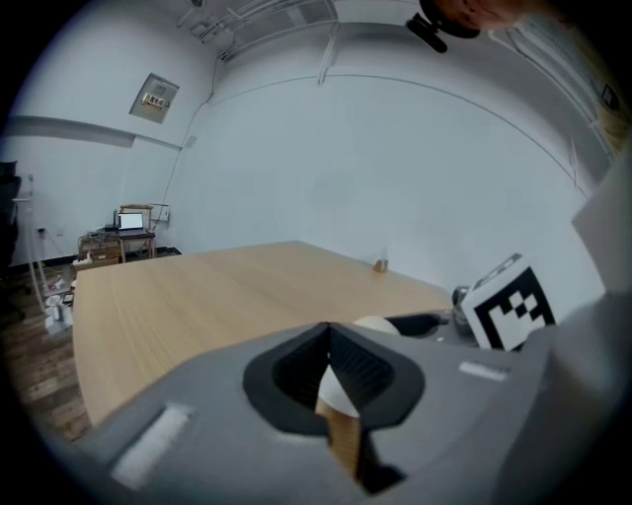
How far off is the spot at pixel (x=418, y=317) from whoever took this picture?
18 centimeters

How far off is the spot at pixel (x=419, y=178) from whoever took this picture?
68 centimeters

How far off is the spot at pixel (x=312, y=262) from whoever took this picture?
59 centimeters

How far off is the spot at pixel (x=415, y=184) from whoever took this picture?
69 centimeters

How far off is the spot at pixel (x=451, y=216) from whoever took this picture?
65 centimeters

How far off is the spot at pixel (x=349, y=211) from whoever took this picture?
83 centimeters

